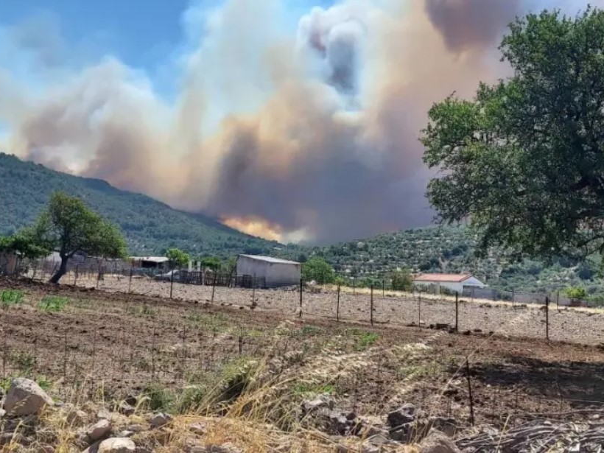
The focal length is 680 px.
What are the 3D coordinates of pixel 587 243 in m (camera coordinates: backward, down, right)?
(-21.50, 0.53, 8.99)

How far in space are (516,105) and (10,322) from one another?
15.6m

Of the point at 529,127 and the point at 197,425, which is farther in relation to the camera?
the point at 529,127

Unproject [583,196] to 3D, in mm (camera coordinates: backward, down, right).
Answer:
(-19121, -846, 7895)

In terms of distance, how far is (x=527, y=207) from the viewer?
18.7 metres

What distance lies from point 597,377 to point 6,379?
1353cm

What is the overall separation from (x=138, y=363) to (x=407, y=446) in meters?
8.00

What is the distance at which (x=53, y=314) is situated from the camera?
22.9m

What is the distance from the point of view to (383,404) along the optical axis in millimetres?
10617

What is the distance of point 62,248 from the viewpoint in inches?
2576

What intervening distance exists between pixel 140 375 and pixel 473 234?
1475cm

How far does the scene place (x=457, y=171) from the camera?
829 inches

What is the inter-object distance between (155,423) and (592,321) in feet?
135

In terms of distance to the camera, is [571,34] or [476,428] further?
[571,34]

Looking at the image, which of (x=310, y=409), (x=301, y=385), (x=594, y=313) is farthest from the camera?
(x=594, y=313)

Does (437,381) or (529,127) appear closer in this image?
(437,381)

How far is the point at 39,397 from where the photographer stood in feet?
22.7

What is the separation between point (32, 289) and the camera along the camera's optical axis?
38370mm

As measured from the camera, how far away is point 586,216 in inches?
751

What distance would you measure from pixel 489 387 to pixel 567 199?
671 centimetres

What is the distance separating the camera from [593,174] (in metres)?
18.2

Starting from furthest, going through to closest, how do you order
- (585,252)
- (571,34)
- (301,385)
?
(585,252) > (571,34) > (301,385)

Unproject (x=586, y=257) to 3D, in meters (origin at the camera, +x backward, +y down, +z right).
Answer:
(-22.58, 1.02, 9.42)
